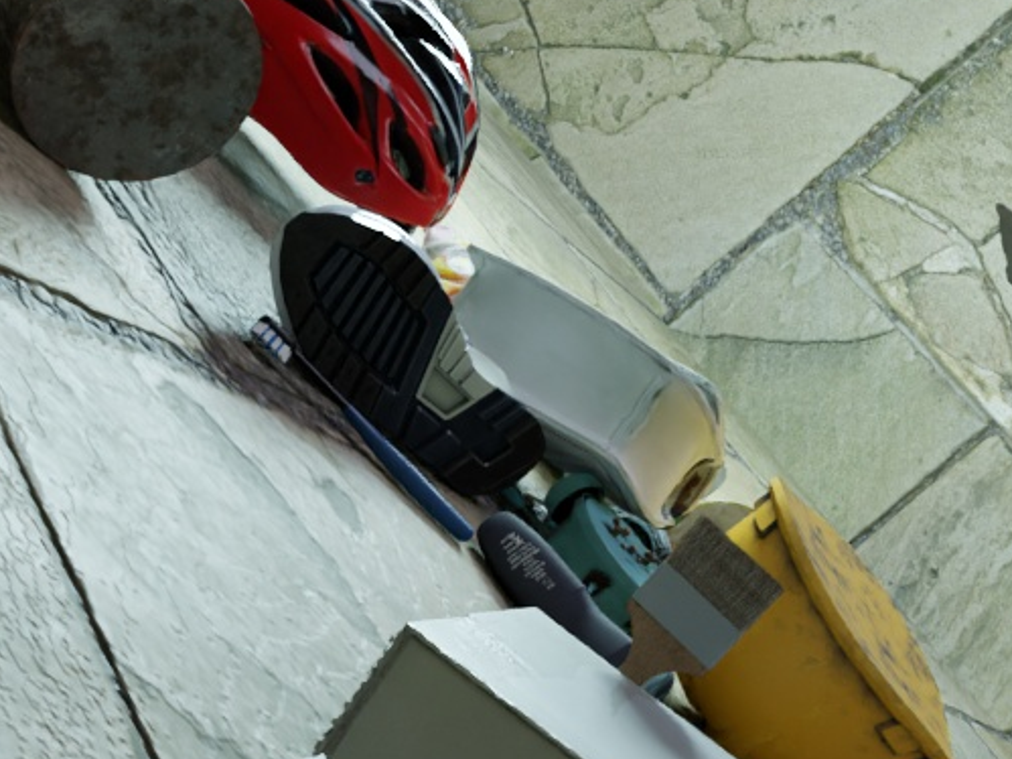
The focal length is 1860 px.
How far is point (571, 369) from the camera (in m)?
1.174
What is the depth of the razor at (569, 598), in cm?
100.2
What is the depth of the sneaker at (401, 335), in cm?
106.9
